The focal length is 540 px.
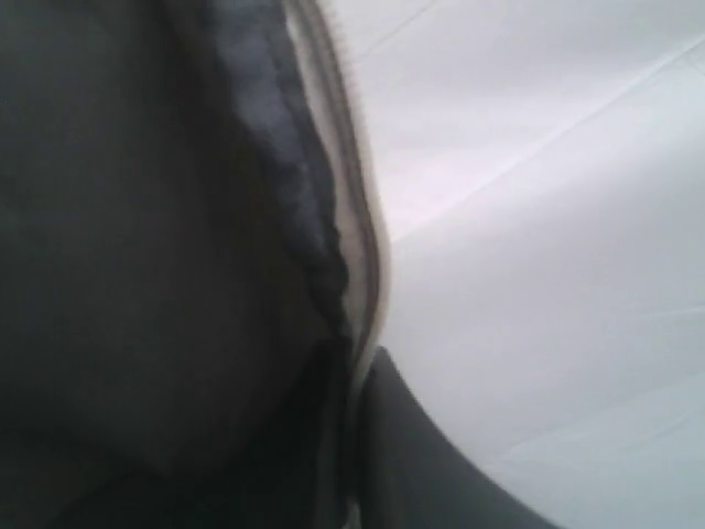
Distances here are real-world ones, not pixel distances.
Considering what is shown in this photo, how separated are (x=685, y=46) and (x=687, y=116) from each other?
0.154ft

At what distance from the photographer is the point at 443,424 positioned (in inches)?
21.80

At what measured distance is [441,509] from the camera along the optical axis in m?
0.063

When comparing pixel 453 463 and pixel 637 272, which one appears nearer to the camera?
pixel 453 463

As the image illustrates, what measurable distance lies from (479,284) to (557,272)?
0.065 m

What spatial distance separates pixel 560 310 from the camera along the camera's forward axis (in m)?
0.468

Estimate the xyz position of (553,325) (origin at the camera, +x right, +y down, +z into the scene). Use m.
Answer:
(0.176, 0.073, 0.475)

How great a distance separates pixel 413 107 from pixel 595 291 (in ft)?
0.700

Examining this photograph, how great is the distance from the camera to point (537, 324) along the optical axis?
47.9 centimetres

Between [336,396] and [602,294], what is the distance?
414 millimetres

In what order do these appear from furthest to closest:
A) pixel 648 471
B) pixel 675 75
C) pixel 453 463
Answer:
pixel 648 471, pixel 675 75, pixel 453 463

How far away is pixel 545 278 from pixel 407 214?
0.422 feet

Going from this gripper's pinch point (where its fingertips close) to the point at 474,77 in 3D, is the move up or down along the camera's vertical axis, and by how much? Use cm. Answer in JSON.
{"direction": "up", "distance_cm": 15.8}

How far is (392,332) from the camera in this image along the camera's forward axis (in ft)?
1.730

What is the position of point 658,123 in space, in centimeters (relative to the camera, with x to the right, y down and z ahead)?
(21.9, -8.4, 39.1)

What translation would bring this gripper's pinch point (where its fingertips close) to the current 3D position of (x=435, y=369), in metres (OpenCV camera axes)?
(0.082, 0.092, 0.409)

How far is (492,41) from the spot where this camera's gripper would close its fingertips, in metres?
0.354

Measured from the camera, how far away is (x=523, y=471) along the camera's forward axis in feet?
1.796

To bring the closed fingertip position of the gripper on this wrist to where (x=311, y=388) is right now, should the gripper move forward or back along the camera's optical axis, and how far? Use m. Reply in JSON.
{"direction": "back", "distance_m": 0.026}

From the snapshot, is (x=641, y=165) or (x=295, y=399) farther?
(x=641, y=165)

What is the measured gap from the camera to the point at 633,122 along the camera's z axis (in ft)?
1.298

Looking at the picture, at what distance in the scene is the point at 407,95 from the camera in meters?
0.439

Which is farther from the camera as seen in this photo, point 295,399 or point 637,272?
point 637,272

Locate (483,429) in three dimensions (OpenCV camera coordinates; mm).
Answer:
(130, 185, 541)

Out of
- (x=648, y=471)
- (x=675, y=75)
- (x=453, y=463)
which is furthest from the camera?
(x=648, y=471)

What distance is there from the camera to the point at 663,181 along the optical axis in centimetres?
40.4

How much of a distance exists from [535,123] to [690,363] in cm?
23.7
